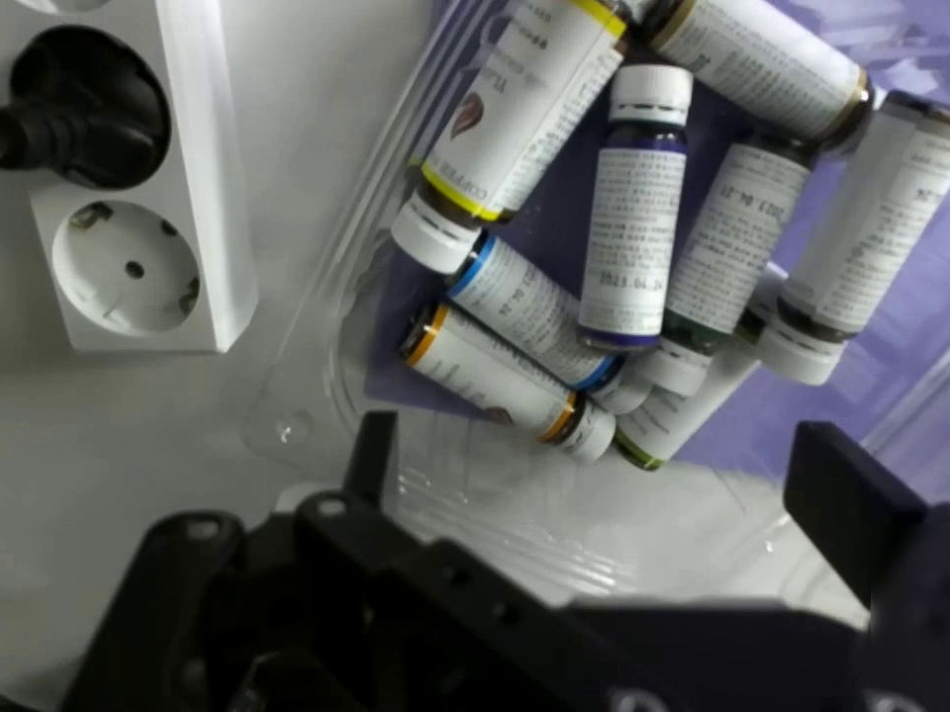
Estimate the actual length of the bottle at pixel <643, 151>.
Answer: 7.7cm
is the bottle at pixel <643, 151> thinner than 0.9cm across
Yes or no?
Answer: no
